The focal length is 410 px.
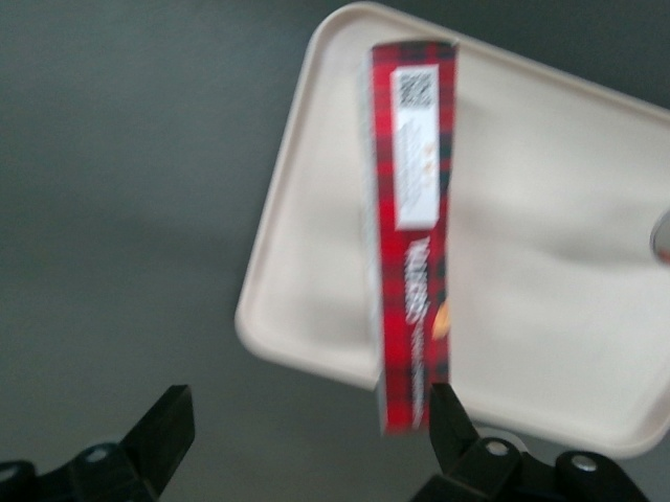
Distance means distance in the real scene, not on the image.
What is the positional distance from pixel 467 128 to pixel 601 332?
198 millimetres

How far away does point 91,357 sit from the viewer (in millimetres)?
351

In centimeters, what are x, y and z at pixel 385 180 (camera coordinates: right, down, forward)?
(2.5, -4.0, 21.6)

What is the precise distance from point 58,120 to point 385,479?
1.337ft

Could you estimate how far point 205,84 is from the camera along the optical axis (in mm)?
289

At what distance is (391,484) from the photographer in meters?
0.382

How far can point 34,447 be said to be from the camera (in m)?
0.381

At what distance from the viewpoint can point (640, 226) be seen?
0.993 feet

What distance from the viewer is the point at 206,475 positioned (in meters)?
0.385

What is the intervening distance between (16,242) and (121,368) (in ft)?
0.436

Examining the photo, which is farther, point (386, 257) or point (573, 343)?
point (573, 343)

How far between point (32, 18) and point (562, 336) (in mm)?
456

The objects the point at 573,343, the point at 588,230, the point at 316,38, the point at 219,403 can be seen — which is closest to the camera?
the point at 316,38

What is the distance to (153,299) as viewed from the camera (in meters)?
0.335

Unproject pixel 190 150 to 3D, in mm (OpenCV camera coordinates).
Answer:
(-110, -79, 302)

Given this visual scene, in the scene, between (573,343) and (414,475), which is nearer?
(573,343)

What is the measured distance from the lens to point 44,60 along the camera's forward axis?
11.24 inches
